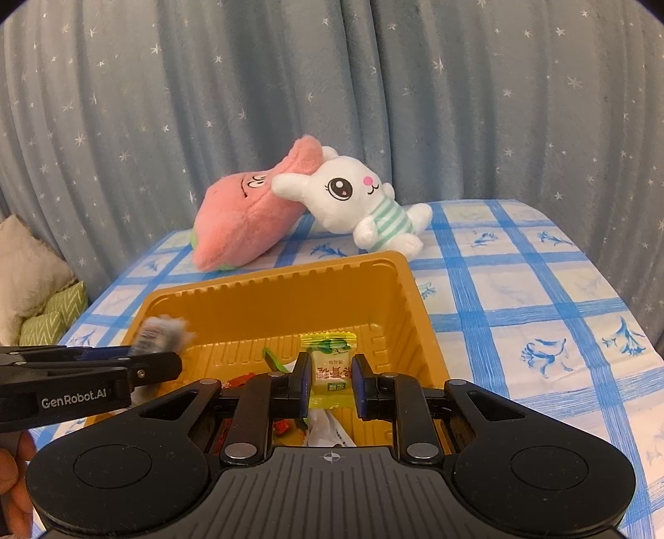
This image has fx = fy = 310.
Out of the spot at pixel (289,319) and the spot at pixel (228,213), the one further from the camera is the spot at pixel (228,213).
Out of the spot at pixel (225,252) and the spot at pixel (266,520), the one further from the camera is the spot at pixel (225,252).
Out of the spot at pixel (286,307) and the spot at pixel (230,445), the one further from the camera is the spot at pixel (286,307).
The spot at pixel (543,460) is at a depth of two inches.
